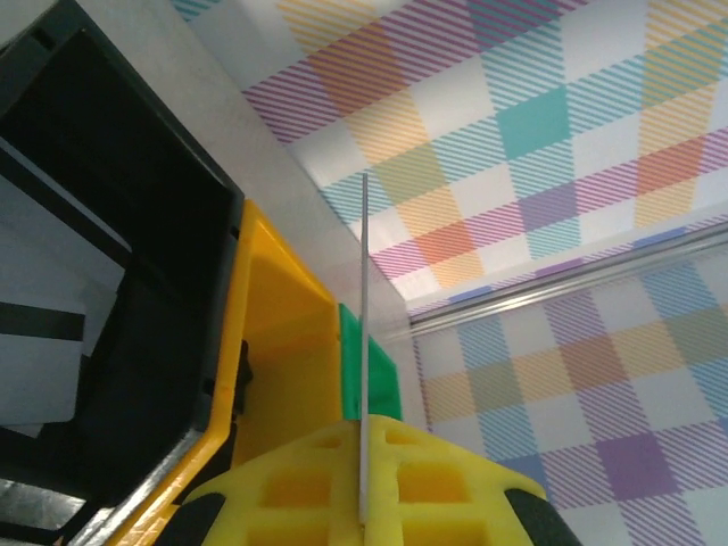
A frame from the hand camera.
Question: Could you estimate how far the spot at (91,207) is from the camera? (Unit: mm)
Answer: ~230 mm

Question: Could you estimate how far the spot at (645,314) is from the camera? (Unit: mm)
Answer: ~790 mm

Question: Could you estimate how far the spot at (394,151) is from the camera? (Unit: mm)
Answer: ~601 mm

Question: Could you estimate how far the spot at (539,135) is from the camera? (Unit: mm)
Answer: ~601 mm

Question: Could you estimate how far the spot at (122,302) is from the camera? (Unit: mm)
Answer: ~230 mm

Question: Could you estimate how far the spot at (134,505) is from the camera? (Unit: mm)
Answer: ~168 mm

Question: Estimate the distance between the camera and the spot at (663,470). (Unit: mm)
Answer: ~666 mm

Question: Estimate the true distance between the spot at (134,505) and the spot at (645,314). (Unit: mm)
Answer: ~864 mm

